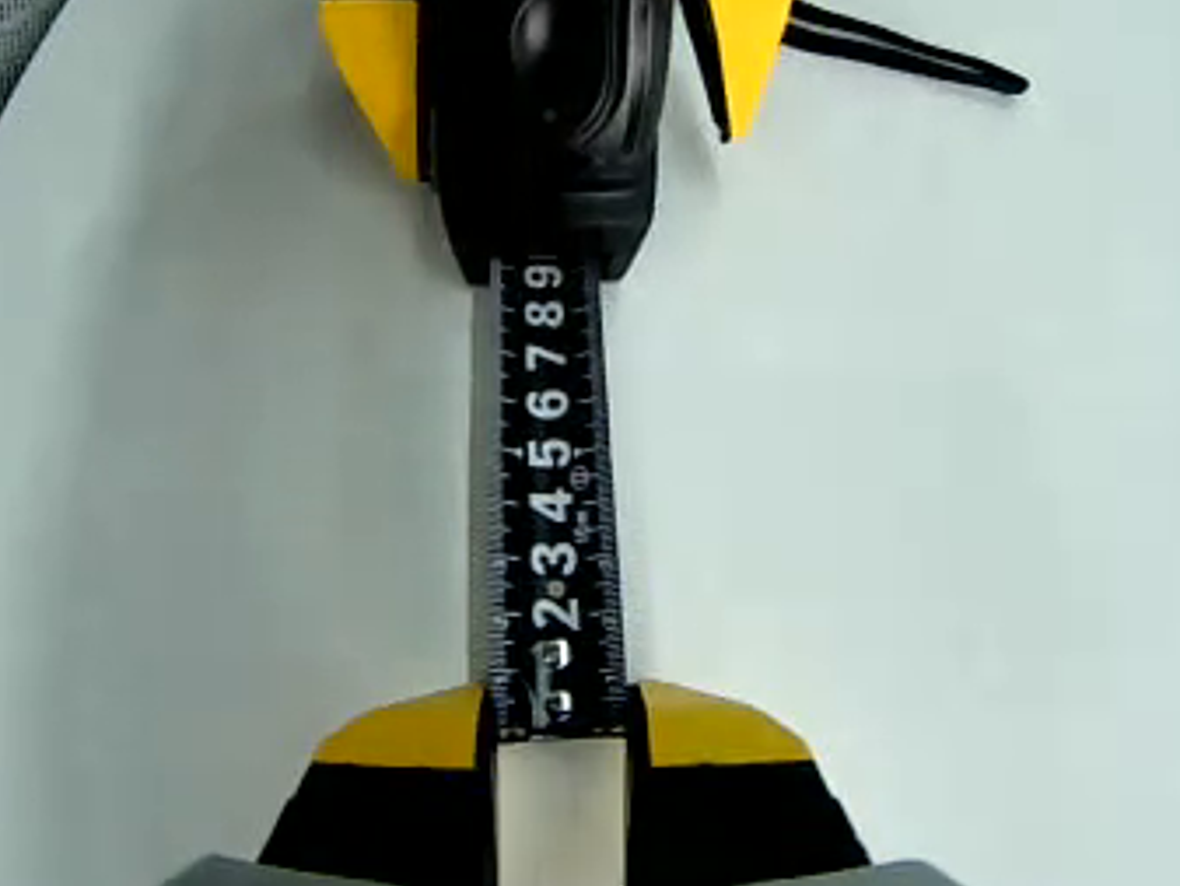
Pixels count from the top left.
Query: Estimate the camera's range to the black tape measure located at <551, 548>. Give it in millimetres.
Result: 128 millimetres
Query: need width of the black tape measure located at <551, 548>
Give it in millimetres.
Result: 22 millimetres
